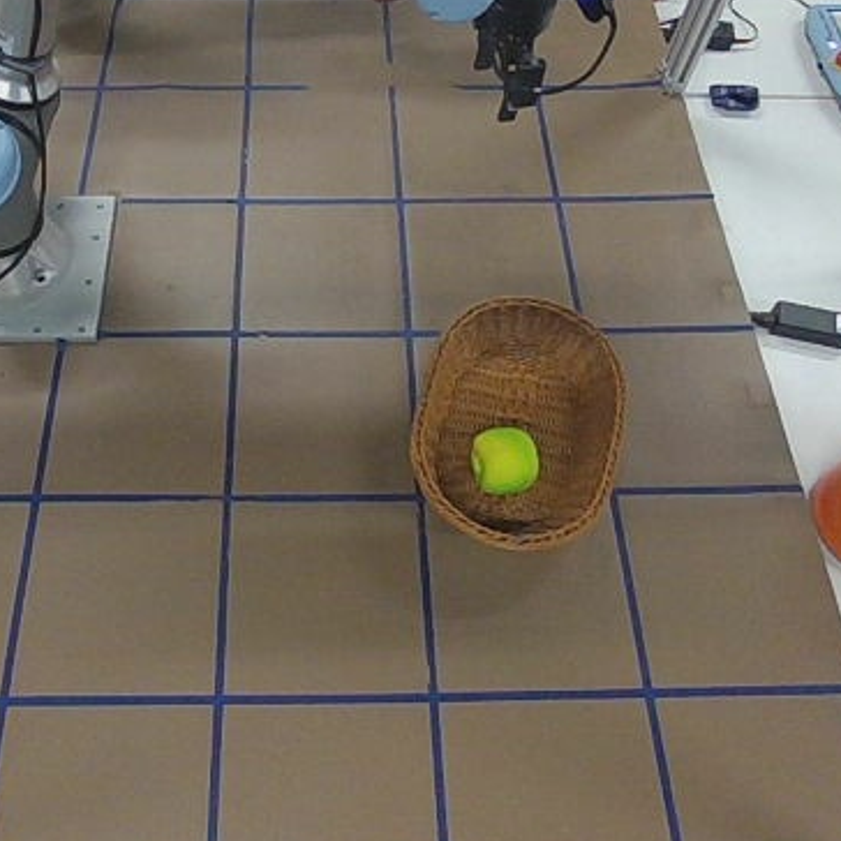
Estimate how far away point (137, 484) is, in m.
1.077
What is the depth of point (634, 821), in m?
0.884
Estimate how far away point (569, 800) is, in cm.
89.3
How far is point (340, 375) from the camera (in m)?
1.151
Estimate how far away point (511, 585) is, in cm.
100.5
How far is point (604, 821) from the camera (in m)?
0.884
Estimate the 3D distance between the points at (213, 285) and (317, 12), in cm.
60.9
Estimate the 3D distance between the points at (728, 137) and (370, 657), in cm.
109.6
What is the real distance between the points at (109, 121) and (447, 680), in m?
0.999
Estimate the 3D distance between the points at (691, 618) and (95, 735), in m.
0.690
